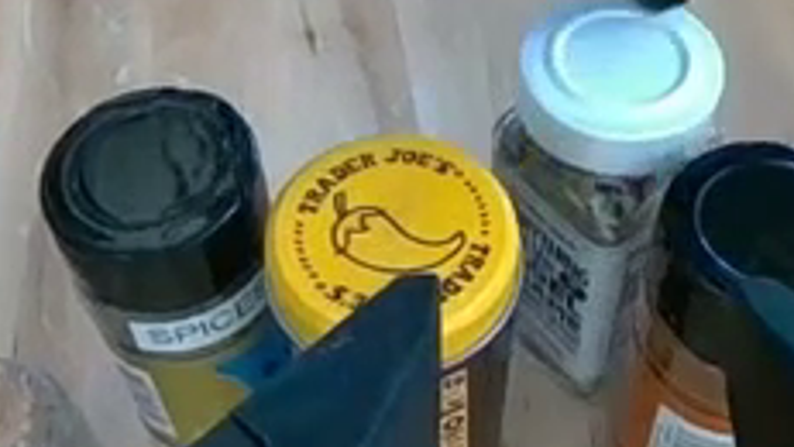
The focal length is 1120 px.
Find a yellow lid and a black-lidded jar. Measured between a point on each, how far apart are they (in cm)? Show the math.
Yellow lid: at (390, 211), depth ≈ 21.5 cm
Black-lidded jar: at (156, 177), depth ≈ 22.3 cm
Difference in the image plane ≈ 4.8 cm
Depth difference = 22.3 - 21.5 = 0.8 cm
Total distance = √(difference in the image plane² + depth difference²) = √(4.8² + 0.8²) = 4.9 cm
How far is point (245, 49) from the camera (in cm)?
39.4
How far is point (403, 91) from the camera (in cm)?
38.1
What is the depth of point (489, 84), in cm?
38.4
